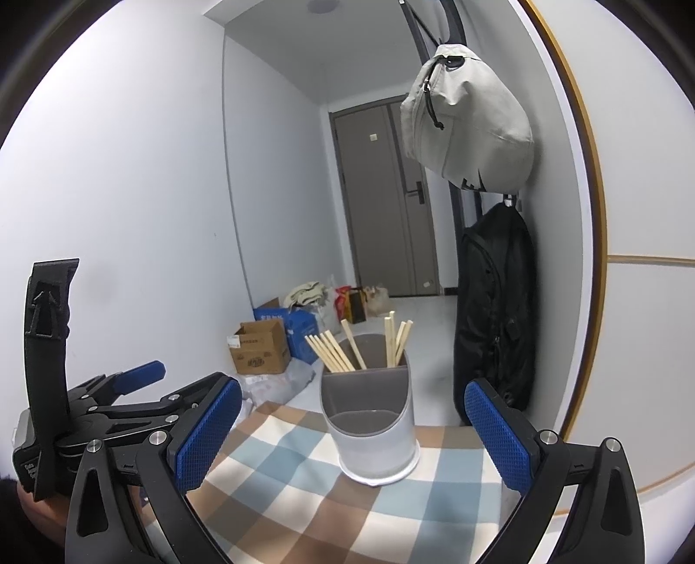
Quick one: depth of the checked tablecloth at pixel 304,486?
a. 0.09 meters b. 0.16 meters c. 0.29 meters
c
Quick one: depth of point 398,342?
a. 0.13 meters b. 0.51 meters c. 0.32 meters d. 0.20 meters
c
Quick one: depth of point 252,378?
a. 0.58 meters b. 0.28 meters c. 1.18 meters
c
Quick one: depth of point 469,208?
a. 1.29 meters b. 0.78 meters
a
Quick one: depth of point 321,153?
a. 2.30 meters b. 1.08 meters
a
Quick one: depth of point 183,455?
a. 0.10 meters b. 0.06 meters
b
Please estimate how far point 321,153 lies from the checked tablecloth at pixel 304,486.
a. 4.94 meters b. 9.31 meters c. 1.39 meters d. 2.62 meters
d
